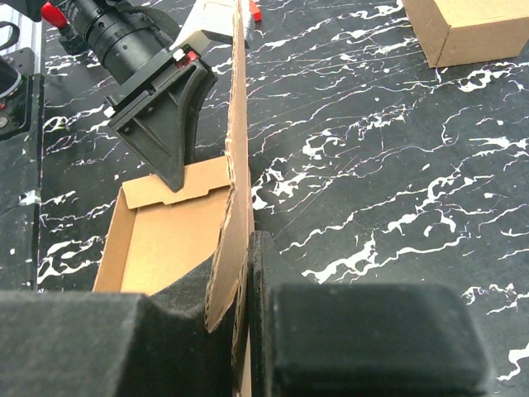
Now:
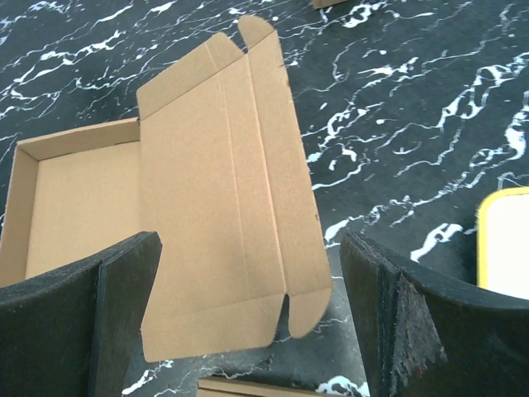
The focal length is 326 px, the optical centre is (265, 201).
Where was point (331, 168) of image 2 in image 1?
[426, 234]
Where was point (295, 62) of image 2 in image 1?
[401, 116]
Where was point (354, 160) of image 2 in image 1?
[453, 230]
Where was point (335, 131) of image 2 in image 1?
[435, 196]
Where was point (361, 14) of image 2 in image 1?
[480, 80]
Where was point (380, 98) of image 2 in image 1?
[491, 170]
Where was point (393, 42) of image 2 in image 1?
[513, 114]
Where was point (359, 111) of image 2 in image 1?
[466, 180]
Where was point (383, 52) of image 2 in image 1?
[500, 122]
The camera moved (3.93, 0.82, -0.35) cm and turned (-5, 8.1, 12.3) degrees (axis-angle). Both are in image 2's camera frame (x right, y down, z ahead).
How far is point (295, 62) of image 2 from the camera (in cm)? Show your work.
Match in image 1: (401, 116)
Lens distortion: small
Corrected for the turn = (401, 116) rotated by (5, -8.1, -12.3) degrees = (330, 67)
Shift in x = 330 − 295 = 35 px
Pixels from centre = 330 − 265 = 65 px
Depth = (focal length × move right − pixels from centre × move ahead) ÷ shift = (326 × 3.93 − 65 × (-0.35)) ÷ 35 = (1281.18 − (-22.75)) ÷ 35 = 1303.93 ÷ 35 = 37.3 cm
